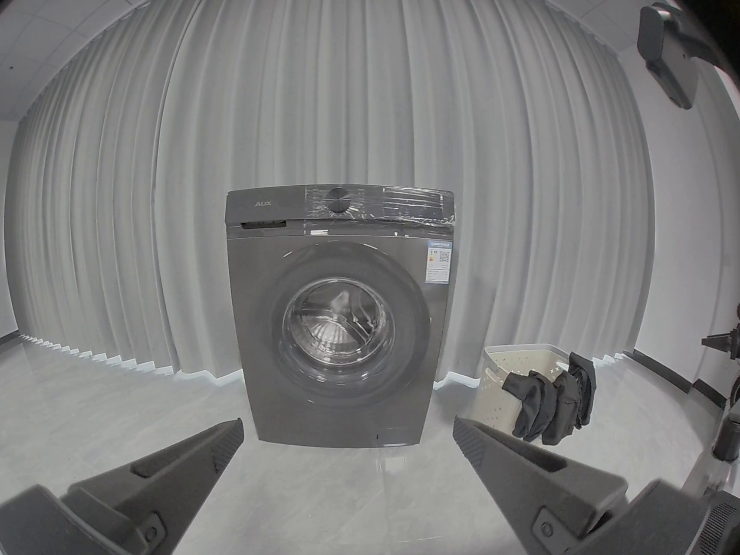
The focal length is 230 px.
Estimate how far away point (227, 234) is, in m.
0.54
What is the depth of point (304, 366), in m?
0.64
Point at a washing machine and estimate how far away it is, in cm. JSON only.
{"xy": [342, 278], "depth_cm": 54.9}
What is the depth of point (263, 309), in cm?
57.9
